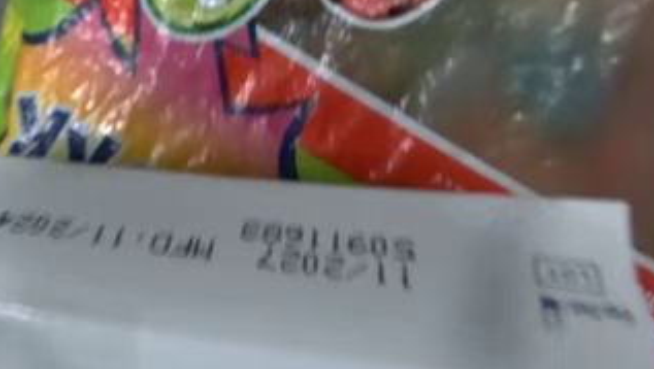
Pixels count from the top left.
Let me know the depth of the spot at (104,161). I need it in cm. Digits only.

8.0

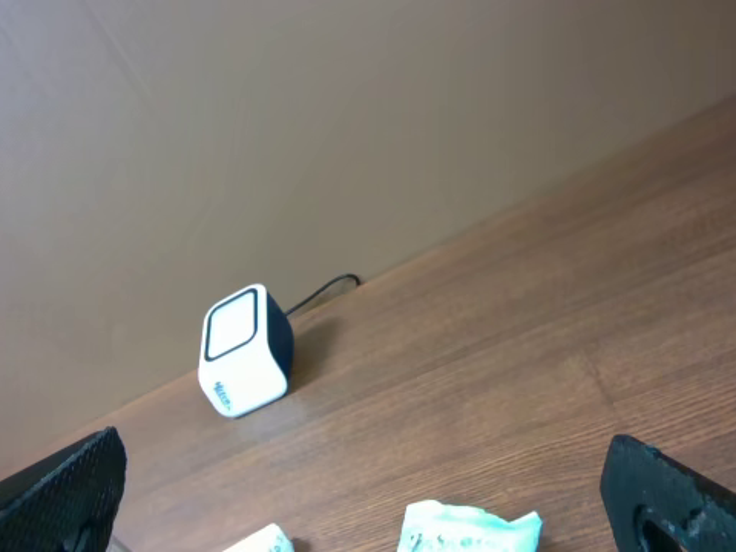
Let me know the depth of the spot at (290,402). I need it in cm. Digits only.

49.7

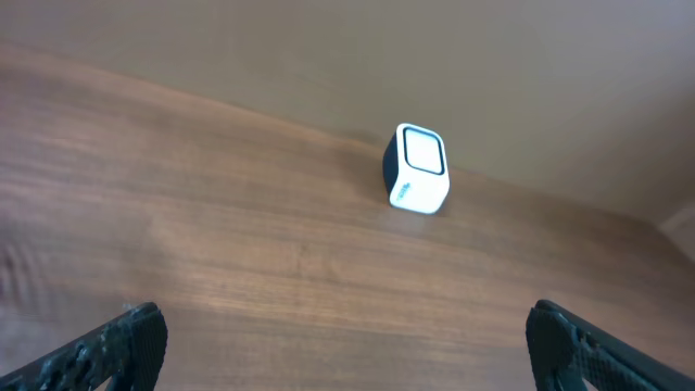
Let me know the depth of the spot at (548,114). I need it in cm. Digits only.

66.1

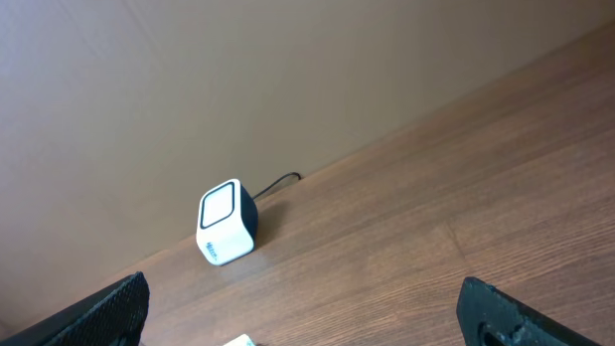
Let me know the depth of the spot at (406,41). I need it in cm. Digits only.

53.3

